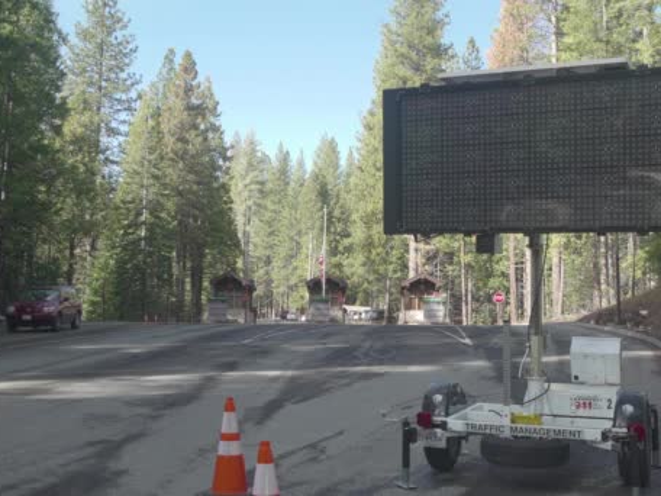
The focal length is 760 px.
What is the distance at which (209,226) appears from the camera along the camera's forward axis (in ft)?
206

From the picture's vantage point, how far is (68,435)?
8821 mm

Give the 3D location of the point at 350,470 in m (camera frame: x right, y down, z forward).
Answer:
(0.19, 2.16, 7.42)

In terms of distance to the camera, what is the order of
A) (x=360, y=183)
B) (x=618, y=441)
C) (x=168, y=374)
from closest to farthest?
(x=618, y=441) < (x=168, y=374) < (x=360, y=183)

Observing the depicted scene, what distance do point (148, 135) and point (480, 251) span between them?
57395 mm

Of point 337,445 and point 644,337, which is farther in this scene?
point 644,337

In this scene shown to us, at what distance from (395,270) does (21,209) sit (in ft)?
136

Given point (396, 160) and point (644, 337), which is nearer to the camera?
point (396, 160)

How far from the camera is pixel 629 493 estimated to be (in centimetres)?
663

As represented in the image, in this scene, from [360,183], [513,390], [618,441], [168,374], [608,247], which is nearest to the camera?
[618,441]

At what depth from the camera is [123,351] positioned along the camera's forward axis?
19.5 meters

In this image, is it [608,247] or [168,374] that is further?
[608,247]

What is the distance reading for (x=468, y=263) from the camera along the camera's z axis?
209 ft

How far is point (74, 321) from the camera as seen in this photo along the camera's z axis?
101 ft

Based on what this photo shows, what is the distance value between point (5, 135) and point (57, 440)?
24.8 m

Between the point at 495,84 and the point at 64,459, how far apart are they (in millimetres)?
5529

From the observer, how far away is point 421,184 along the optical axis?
7.04 metres

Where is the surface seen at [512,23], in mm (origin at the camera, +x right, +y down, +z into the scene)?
(13330, -16416, 56292)

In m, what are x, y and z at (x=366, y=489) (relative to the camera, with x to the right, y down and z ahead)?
(0.31, 2.11, 6.69)

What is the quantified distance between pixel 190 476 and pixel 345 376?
7900 mm

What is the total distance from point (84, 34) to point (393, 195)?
57.2 metres

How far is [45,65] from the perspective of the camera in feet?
118

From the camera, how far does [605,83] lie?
646cm
